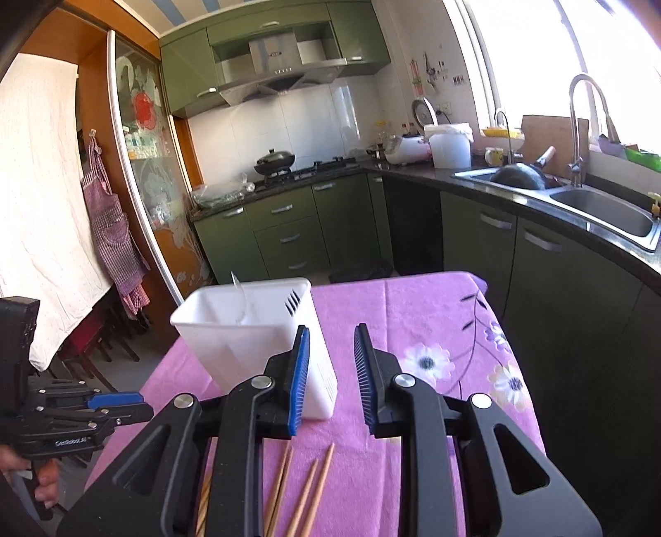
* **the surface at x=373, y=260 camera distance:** 200.2 cm
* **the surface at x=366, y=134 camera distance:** 204.8 cm
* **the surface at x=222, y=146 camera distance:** 186.3 cm
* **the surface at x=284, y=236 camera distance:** 177.9 cm
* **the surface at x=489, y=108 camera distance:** 102.5 cm
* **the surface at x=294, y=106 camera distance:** 184.3 cm
